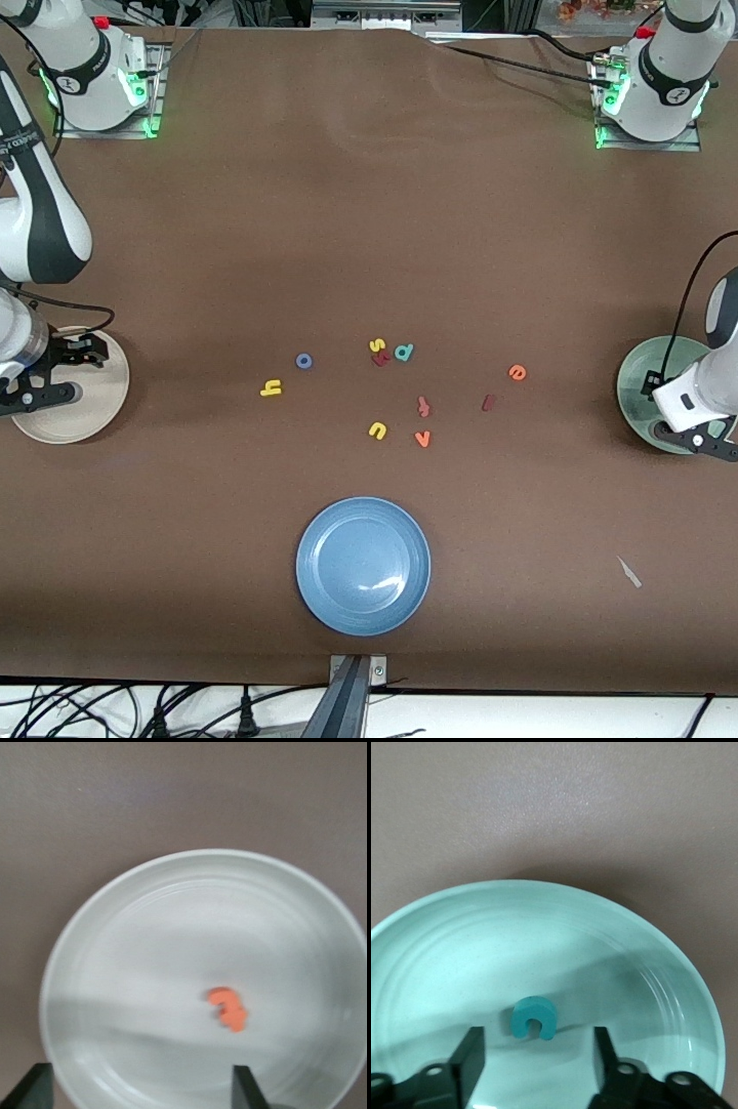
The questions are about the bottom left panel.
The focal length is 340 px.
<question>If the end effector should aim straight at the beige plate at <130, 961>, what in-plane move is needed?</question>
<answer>left by 1.1 cm and up by 4.9 cm</answer>
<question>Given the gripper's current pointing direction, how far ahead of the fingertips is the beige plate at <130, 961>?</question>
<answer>5.1 cm</answer>
